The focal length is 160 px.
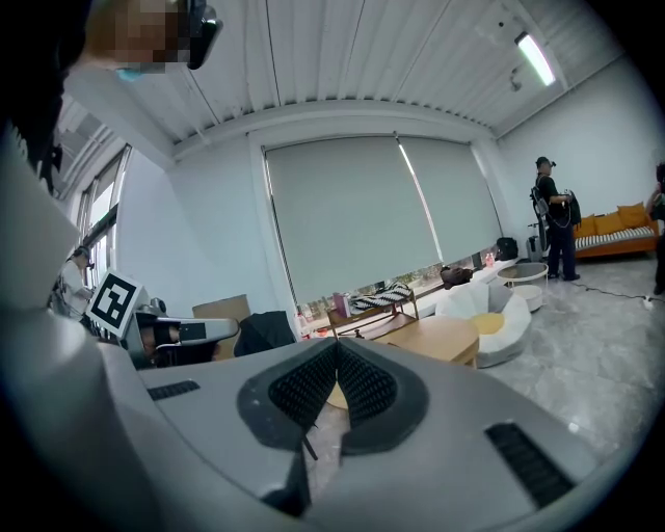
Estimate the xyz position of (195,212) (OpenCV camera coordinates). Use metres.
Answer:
(-1.441, -0.484, 1.241)

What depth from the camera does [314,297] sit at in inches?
59.81

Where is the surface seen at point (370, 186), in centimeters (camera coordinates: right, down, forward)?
(37.7, -84.1, 167.8)

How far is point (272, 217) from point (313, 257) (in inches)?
22.60

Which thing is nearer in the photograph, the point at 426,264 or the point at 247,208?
the point at 247,208

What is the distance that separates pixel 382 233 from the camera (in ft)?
5.429

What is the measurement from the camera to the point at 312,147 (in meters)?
1.632

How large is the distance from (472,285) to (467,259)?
905 mm

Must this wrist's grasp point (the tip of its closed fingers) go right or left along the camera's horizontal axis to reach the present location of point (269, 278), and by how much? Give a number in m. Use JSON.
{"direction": "left", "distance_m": 0.581}

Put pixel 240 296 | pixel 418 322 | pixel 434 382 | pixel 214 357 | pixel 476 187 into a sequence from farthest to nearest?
pixel 476 187, pixel 240 296, pixel 418 322, pixel 214 357, pixel 434 382

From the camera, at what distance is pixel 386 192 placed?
1697 mm

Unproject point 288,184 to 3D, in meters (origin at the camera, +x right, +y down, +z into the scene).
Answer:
(-0.533, -0.822, 1.568)

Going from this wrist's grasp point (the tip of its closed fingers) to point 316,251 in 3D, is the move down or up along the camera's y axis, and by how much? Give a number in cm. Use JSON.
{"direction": "up", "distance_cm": 13.4}

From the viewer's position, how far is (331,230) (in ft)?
5.211

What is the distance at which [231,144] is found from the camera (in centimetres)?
134.1

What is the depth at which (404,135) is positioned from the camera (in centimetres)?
182.1

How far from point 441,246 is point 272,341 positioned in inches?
79.29

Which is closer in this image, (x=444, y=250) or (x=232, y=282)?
(x=232, y=282)

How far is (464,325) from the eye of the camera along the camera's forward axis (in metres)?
0.782

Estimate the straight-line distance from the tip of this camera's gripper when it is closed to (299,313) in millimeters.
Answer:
1403

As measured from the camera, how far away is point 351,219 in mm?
1621

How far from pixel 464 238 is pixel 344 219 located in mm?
1706

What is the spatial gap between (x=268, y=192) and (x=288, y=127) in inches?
32.50

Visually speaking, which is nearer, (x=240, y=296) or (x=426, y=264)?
(x=240, y=296)

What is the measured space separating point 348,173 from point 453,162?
1817 mm

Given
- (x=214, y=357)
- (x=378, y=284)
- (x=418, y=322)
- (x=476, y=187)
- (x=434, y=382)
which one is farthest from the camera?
(x=476, y=187)

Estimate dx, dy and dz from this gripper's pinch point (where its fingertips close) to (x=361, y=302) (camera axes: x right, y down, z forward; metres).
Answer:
(0.182, 0.265, 1.026)
